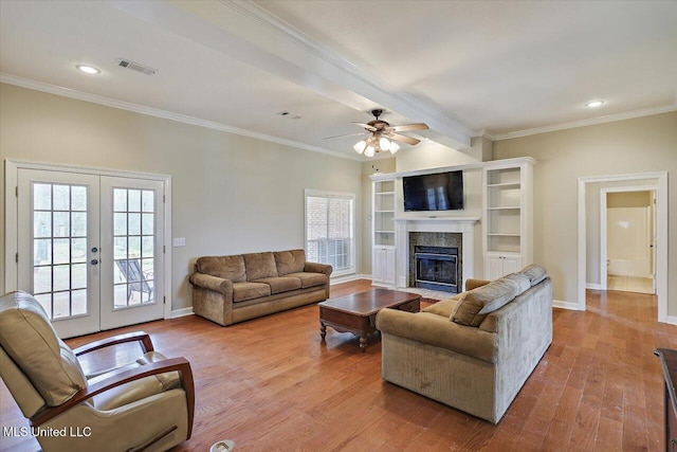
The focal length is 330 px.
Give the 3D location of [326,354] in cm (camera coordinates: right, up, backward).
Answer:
(-13, -140, -362)

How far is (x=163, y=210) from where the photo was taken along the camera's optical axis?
16.0 feet

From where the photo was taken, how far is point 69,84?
12.6ft

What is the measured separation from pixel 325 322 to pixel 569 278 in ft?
13.7

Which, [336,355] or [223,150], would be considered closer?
[336,355]

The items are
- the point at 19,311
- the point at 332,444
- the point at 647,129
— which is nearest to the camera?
the point at 19,311

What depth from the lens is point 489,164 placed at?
18.7 feet

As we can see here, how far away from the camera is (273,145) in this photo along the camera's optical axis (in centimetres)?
623

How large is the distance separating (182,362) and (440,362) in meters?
1.86

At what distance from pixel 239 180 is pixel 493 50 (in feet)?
13.8

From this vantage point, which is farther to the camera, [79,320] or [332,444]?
[79,320]

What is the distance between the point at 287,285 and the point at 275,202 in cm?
179

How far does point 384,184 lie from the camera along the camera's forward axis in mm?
7633

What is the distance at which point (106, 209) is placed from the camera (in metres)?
4.33

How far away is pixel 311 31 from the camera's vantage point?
8.91 feet

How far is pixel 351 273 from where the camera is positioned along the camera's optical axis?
802 cm

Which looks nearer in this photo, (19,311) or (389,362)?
(19,311)

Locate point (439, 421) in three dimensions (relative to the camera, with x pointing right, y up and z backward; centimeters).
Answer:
(73, -142, -240)

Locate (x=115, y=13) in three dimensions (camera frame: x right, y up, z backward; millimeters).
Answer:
(-1692, 1616, -2510)

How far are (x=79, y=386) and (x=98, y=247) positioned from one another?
3.11m

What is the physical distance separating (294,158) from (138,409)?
5306 mm

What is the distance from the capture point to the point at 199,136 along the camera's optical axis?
17.1 ft

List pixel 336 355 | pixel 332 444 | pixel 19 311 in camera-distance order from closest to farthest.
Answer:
pixel 19 311 < pixel 332 444 < pixel 336 355
